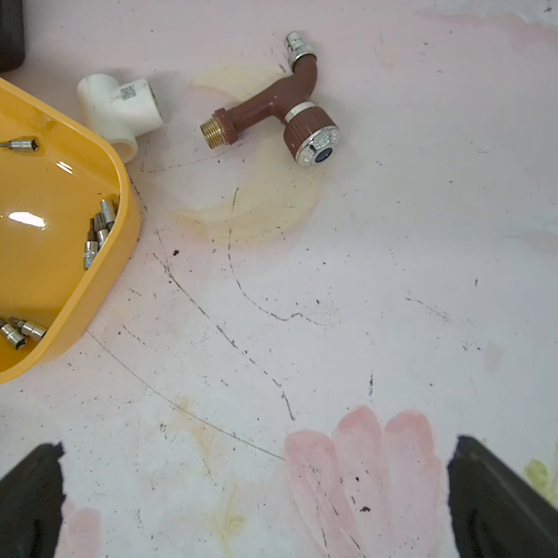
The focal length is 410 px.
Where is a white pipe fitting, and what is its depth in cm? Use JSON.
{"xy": [119, 109], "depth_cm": 31.1}
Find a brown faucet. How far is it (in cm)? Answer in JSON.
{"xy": [312, 132], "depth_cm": 29.5}
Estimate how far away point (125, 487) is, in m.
0.279
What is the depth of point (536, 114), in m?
0.329
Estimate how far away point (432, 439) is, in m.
0.276
